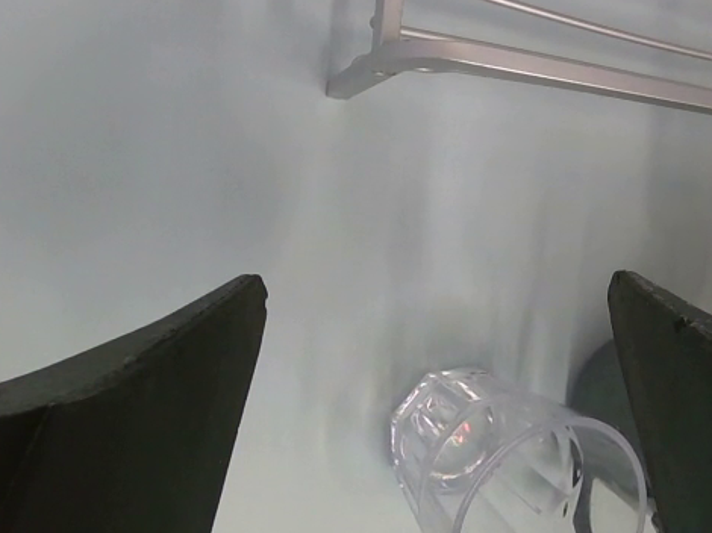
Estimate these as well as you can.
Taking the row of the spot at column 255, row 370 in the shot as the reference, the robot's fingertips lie above it.
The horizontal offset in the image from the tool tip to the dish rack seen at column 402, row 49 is 1cm to the left.
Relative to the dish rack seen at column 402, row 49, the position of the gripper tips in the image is lower.
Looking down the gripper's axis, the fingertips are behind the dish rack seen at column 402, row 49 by 7cm.
